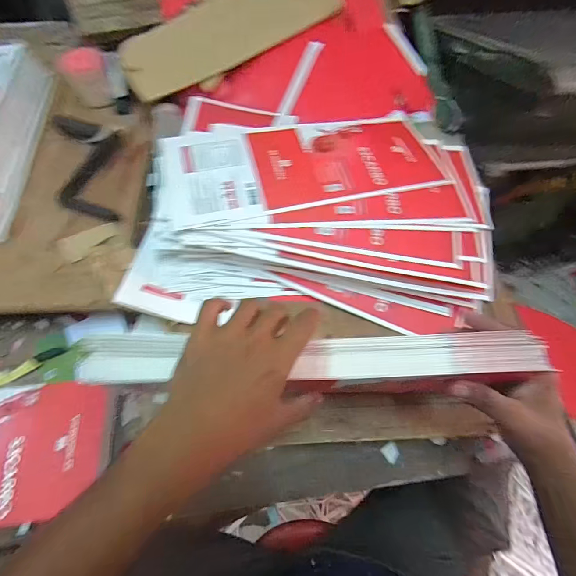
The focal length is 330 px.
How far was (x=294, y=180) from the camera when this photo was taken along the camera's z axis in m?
0.458

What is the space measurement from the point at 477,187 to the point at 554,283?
3.852 feet

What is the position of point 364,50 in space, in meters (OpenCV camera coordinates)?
(0.147, -0.454, 0.643)

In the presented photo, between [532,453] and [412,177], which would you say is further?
[412,177]

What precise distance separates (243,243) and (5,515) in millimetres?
400

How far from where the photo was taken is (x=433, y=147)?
0.513 m

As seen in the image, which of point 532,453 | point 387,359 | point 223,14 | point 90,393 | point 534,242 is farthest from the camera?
point 534,242

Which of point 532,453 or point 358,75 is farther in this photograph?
point 358,75

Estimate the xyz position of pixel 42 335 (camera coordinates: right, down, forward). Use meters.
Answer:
(-0.361, 0.070, 0.474)

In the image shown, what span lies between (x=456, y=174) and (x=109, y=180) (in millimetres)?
519

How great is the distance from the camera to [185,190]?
43.8 cm

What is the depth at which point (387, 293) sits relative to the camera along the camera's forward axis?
43.9 centimetres

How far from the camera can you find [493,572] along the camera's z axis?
2.981ft

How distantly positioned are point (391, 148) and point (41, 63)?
630 mm

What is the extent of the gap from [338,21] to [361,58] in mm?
75

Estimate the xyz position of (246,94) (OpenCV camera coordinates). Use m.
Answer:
(-0.073, -0.335, 0.577)

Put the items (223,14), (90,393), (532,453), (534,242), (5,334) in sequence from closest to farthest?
(532,453)
(90,393)
(5,334)
(223,14)
(534,242)

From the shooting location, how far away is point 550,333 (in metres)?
0.738

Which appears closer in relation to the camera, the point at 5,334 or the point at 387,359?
the point at 387,359

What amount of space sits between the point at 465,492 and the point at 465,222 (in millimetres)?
389

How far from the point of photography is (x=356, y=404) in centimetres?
38.3

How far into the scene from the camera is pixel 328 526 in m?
0.577

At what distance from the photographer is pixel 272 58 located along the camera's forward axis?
0.605 meters
